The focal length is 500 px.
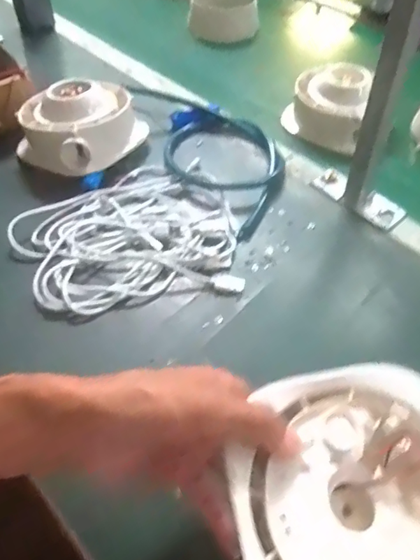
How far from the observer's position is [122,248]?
1.682ft

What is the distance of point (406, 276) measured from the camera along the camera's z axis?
1.595 ft

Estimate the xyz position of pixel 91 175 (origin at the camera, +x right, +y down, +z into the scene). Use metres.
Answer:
(-0.136, -0.121, 0.573)

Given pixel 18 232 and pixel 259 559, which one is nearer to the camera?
pixel 259 559

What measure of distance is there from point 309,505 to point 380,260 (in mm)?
285

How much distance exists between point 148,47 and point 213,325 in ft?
2.647

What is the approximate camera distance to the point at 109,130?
1.898 feet

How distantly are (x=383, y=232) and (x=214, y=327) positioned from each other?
0.705 feet

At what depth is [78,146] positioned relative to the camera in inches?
21.79

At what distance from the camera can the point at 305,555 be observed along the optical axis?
0.266 metres

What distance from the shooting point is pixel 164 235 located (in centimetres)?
51.5

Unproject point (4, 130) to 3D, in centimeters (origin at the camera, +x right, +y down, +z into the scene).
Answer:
(-26.2, -19.1, 63.3)

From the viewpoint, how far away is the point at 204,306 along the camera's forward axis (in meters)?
0.475

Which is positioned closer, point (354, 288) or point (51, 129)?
point (354, 288)

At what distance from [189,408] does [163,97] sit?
0.503m

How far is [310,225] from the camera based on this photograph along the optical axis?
54.0 cm

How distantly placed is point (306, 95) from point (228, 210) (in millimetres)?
216

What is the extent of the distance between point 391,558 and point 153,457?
14.0 cm

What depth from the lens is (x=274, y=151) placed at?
0.607m

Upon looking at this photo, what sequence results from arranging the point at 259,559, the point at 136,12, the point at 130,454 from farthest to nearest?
the point at 136,12
the point at 130,454
the point at 259,559

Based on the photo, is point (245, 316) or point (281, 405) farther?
point (245, 316)

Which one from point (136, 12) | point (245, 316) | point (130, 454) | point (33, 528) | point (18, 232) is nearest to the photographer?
point (130, 454)

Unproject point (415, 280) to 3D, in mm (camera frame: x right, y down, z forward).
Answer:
(199, -1, 484)
